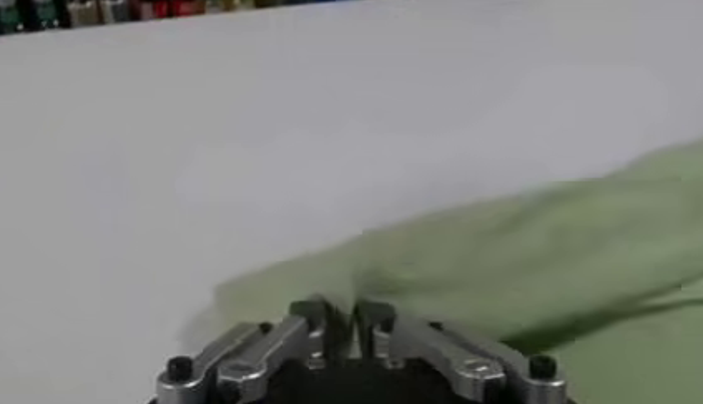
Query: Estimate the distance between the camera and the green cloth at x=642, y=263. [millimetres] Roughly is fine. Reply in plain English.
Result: Maybe 316 mm.
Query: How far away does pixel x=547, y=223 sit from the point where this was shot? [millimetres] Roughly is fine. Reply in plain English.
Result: 339 mm from the camera.
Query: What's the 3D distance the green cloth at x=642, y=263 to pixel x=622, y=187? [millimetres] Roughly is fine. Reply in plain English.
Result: Close to 73 mm.
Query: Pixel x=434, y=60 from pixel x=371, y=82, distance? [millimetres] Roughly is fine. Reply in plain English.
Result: Around 74 mm, point to point.
